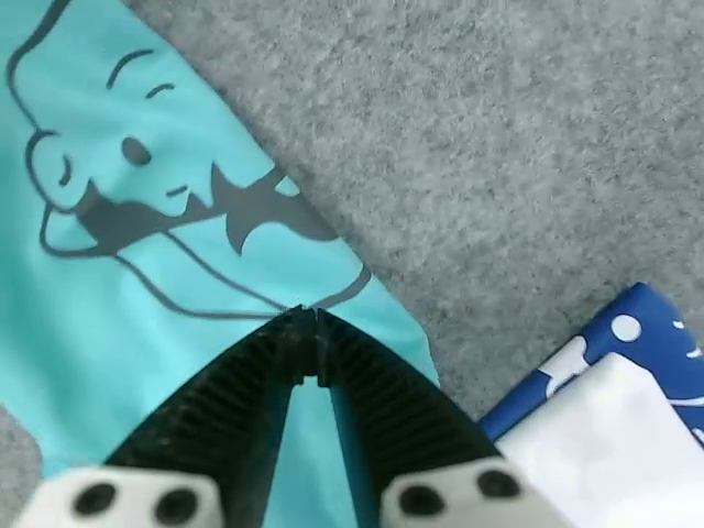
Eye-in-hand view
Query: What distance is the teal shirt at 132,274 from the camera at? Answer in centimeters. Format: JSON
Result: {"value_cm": 19}
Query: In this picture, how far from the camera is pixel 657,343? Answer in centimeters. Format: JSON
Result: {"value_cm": 20}
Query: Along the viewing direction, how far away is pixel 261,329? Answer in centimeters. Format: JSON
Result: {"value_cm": 13}
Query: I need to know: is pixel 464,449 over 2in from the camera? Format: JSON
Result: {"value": true}
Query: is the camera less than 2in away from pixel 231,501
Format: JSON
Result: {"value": false}
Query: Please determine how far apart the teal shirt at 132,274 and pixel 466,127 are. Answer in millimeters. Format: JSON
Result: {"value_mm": 137}
